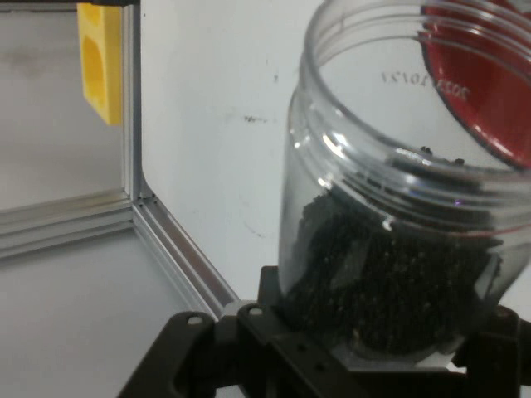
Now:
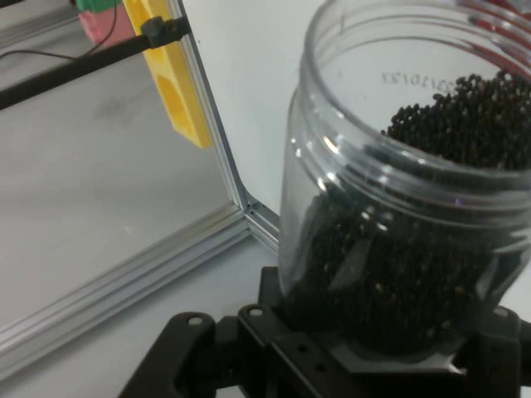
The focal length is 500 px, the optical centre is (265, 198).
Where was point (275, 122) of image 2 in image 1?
[199, 118]
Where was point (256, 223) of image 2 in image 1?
[142, 217]
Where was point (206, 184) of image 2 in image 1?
[99, 164]
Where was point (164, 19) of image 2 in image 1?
out of view
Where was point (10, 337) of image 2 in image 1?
out of view
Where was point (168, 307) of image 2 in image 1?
[17, 277]
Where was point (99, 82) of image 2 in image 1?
[13, 26]
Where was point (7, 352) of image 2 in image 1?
out of view
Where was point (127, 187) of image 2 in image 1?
[9, 141]
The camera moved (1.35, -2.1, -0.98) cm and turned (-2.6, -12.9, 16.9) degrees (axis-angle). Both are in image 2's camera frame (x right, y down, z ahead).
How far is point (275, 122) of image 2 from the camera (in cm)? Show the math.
Match in image 1: (199, 118)
Lens distortion: small
With the camera's turn undone = (199, 118) rotated by (2.6, 12.9, -16.9) degrees = (287, 102)
Disparity in y = 102 - 122 = -20 px
Pixels from centre = 102 - 198 = -96 px
Depth = (focal length × move down - pixels from centre × move ahead) / disparity = (500 × (-2.1) - (-96) × (-0.98)) / (-20) = (-1050 - 94.08) / (-20) = -1144.08 / (-20) = 57.2 cm
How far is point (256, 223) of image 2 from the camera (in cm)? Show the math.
Match in image 1: (142, 217)
Lens distortion: small
With the camera's turn undone = (142, 217) rotated by (2.6, 12.9, -16.9) degrees = (263, 212)
Disparity in y = 212 - 223 = -11 px
Pixels from centre = 212 - 198 = 14 px
Depth = (focal length × move down - pixels from centre × move ahead) / disparity = (500 × (-2.1) - 14 × (-0.98)) / (-11) = (-1050 - (-13.72)) / (-11) = -1036.28 / (-11) = 94.2 cm
